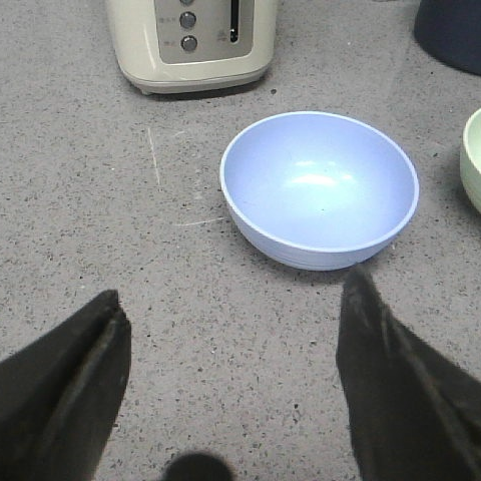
Operator: If the end effector should aim straight at the toaster near (175, 45), what in-plane move is needed (cm)?
Robot: left 5.3 centimetres, up 6.3 centimetres
Operator: Is the gripper to the left of the blue bowl near (320, 189) in the image?
Robot: yes
